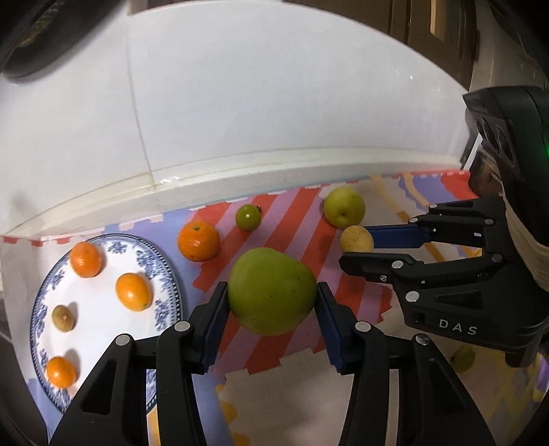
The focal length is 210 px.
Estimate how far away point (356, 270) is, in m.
0.139
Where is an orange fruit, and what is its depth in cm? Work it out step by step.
Pixel: (199, 242)
Edge pixels: (192, 221), (205, 260)
Size in pixels = √((205 − 192)² + (260 − 221)²) = 41 px
Real size ≈ 3.9 cm
Distance from the camera = focal length × real size / size in pixels = 210 × 3.9 / 41 = 20.0 cm
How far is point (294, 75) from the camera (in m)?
0.181
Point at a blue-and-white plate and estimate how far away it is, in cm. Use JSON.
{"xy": [140, 324], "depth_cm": 14.7}
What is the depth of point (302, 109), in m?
0.215
